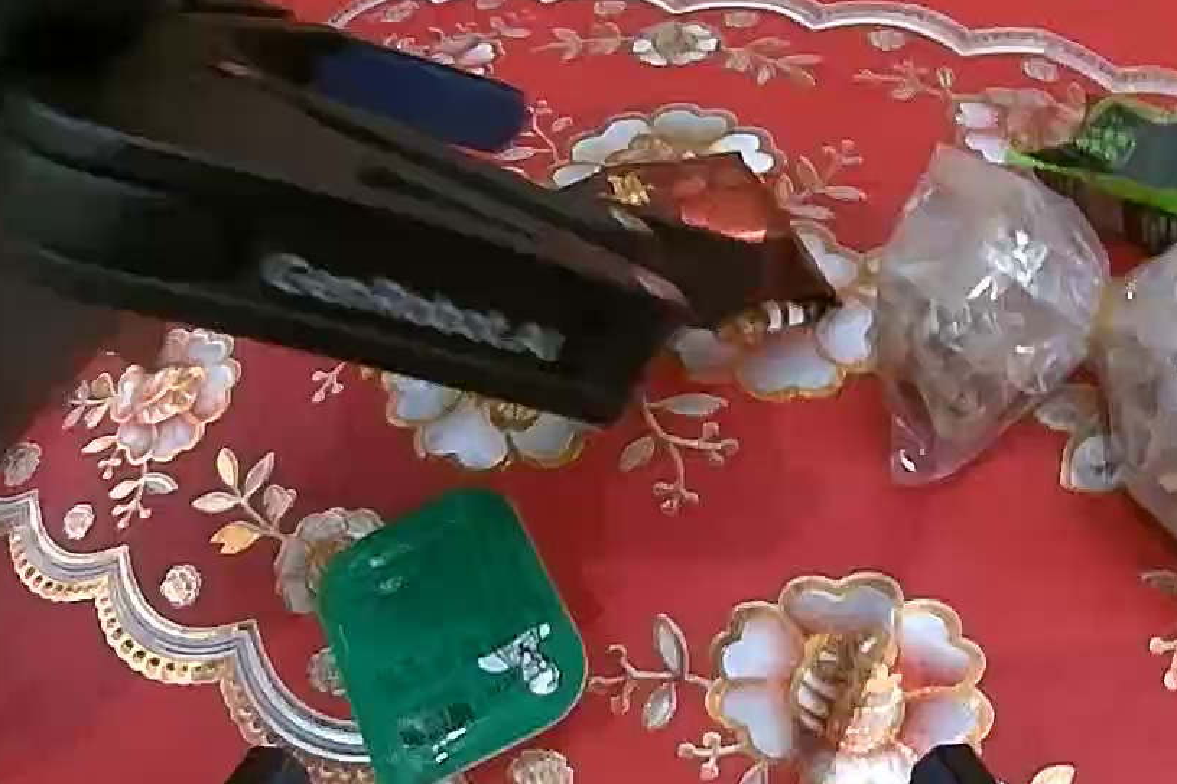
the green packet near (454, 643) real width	0.043 m
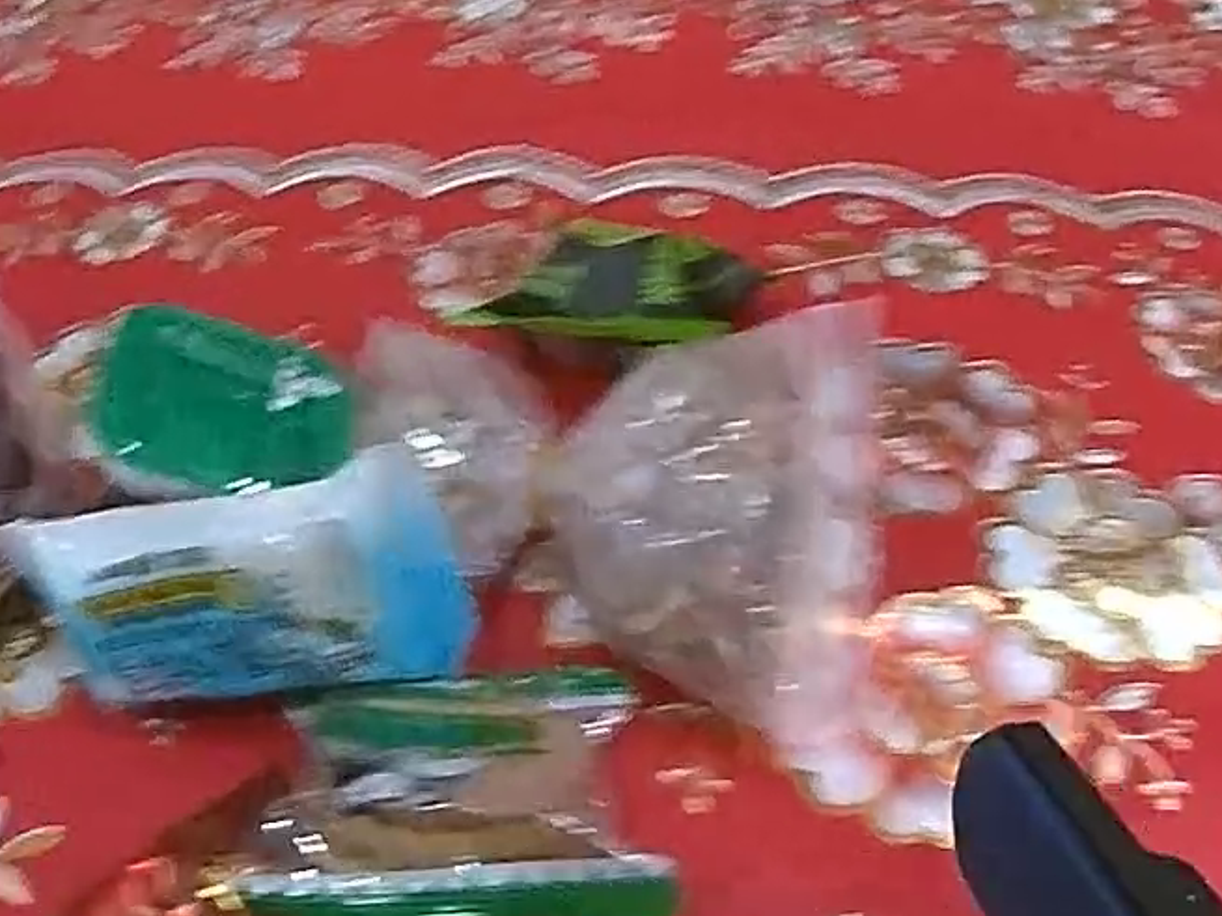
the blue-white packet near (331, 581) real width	0.037 m
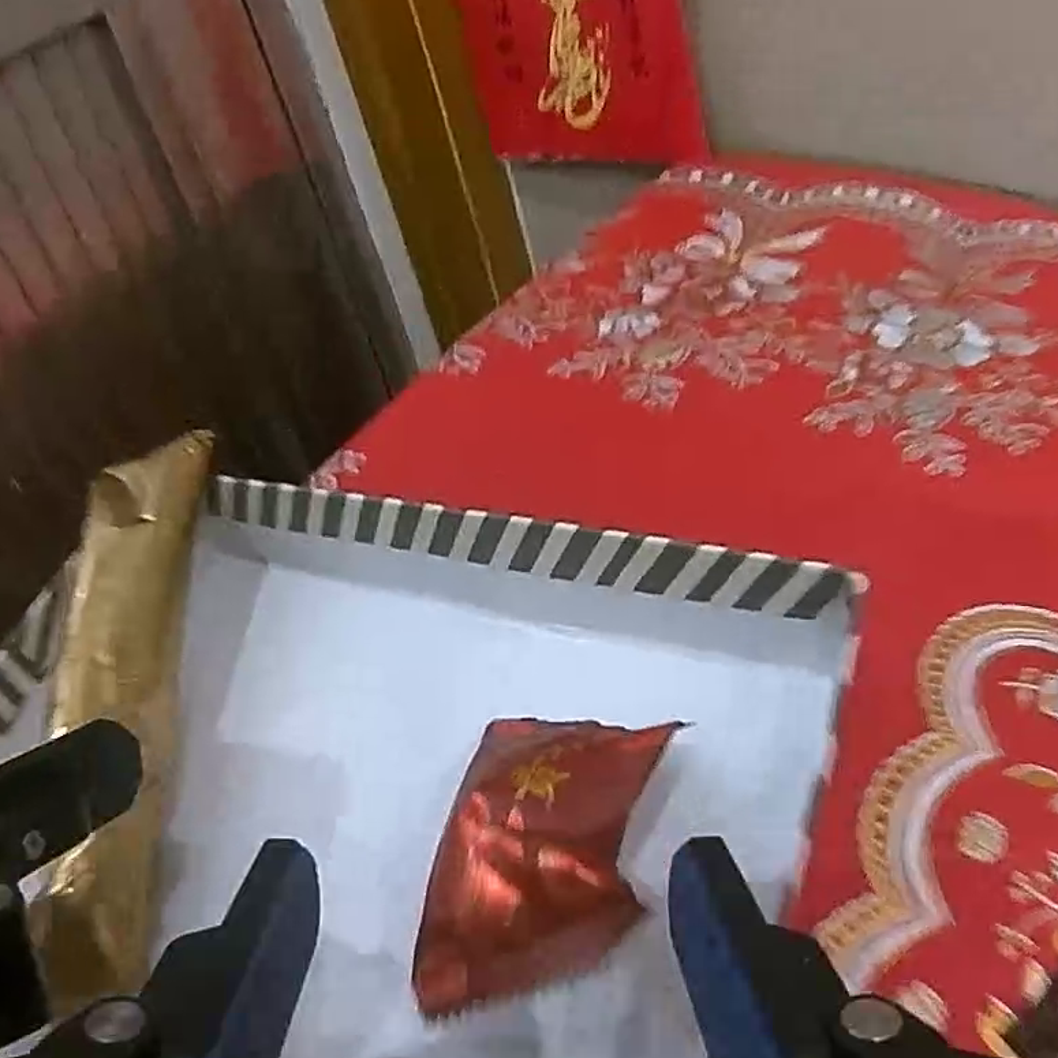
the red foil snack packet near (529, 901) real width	0.037 m
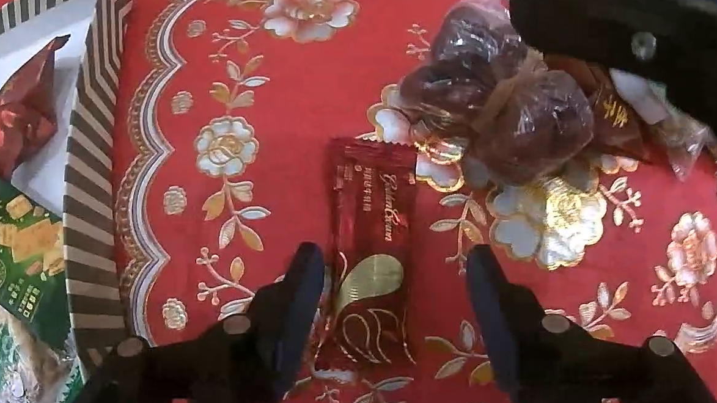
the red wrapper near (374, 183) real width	0.029 m
